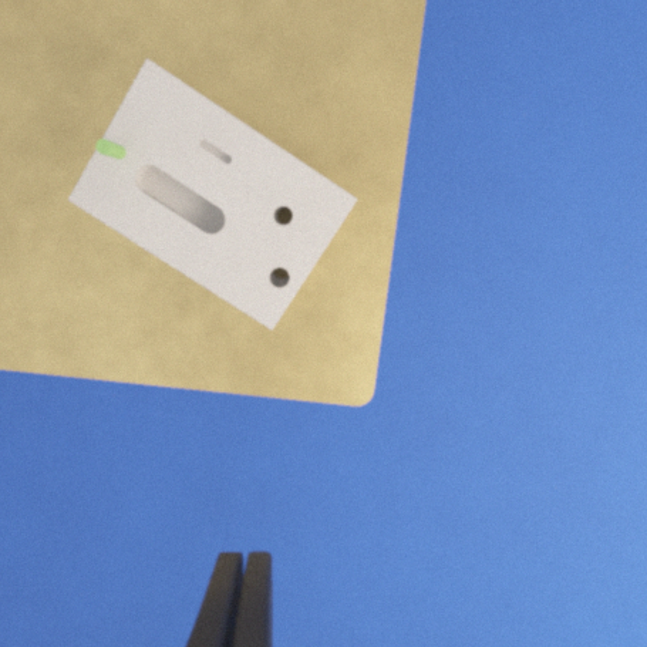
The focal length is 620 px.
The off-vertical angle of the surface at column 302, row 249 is 90 deg.
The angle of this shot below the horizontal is 80 deg.
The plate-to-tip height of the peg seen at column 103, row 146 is 2.9 cm.
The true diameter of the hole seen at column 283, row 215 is 1.1 cm.
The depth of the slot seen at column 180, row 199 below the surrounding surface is 1.6 cm.
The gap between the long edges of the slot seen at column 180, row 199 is 1.6 cm.
